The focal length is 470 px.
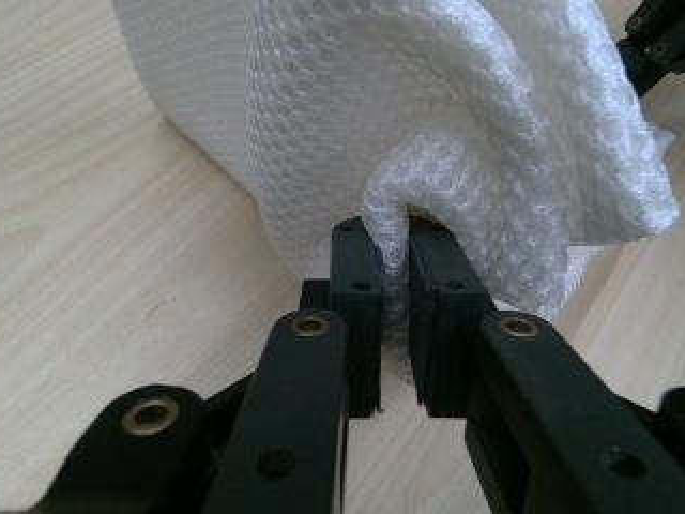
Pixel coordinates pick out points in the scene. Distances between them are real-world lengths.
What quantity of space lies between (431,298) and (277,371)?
1.18 inches

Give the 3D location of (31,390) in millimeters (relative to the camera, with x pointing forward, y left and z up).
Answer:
(159, 105, -45)

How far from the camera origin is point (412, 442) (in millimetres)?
160

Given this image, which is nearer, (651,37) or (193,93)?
(193,93)

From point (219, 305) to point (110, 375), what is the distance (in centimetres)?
4.4

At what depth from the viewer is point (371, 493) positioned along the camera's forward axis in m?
0.152

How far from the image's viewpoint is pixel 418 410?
16.5 centimetres

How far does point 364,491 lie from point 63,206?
6.33 inches

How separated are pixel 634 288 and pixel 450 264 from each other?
15.5 centimetres

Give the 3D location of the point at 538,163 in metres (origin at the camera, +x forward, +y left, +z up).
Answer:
(0.086, -0.037, 0.018)

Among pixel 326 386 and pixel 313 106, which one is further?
pixel 313 106

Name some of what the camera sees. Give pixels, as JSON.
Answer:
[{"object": "white mesh cloth", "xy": [457, 118]}]

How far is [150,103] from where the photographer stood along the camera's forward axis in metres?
0.221

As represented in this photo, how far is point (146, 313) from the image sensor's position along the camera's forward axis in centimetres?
17.4

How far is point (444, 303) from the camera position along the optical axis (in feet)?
0.255

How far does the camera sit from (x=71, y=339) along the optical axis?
6.60 inches

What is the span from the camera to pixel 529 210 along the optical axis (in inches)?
3.55
